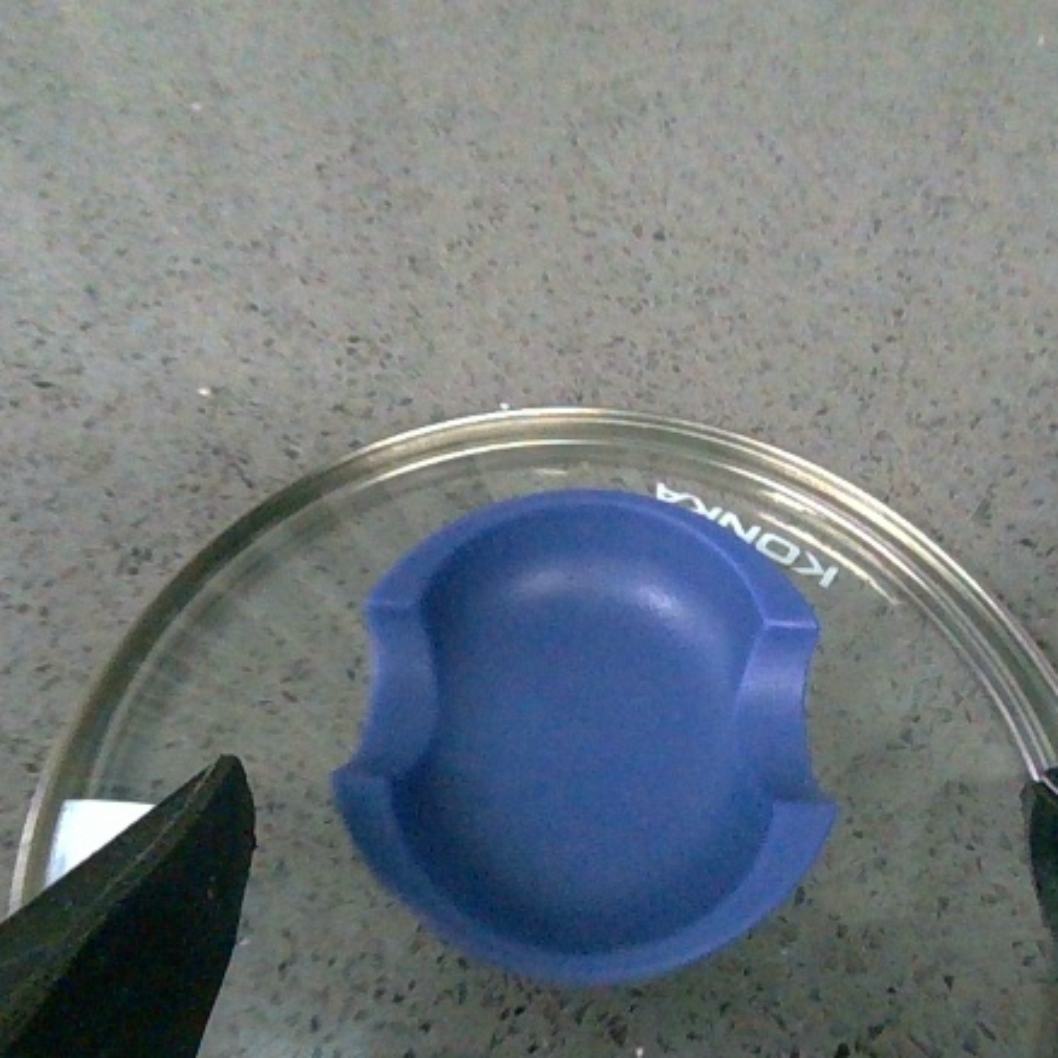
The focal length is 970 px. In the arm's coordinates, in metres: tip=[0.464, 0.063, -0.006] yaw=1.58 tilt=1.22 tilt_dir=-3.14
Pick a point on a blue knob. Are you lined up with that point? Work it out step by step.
Blue knob: pixel (583, 737)
Spot straight below the gripper: (619, 822)
Offset right in the image: about -0.003 m
Offset up in the image: about 0.010 m
Image right, in the arm's axes = (cos(yaw), sin(yaw)) = (cos(1.58), sin(1.58)) = (-0.009, 1.000)
Image up, in the arm's axes = (-sin(yaw), cos(yaw)) = (-1.000, -0.009)
Move = offset right * image right + offset up * image up = -0.003 * (-0.009, 1.000) + 0.010 * (-1.000, -0.009) = (-0.010, -0.003) m
Target = tip + move = (0.464, 0.063) + (-0.010, -0.003) = (0.454, 0.060) m
Distance to move = sqrt((-0.010)^2 + (-0.003)^2) = 0.010 m
Lined up (within 0.02 m)? 0.010 < 0.02, so yes
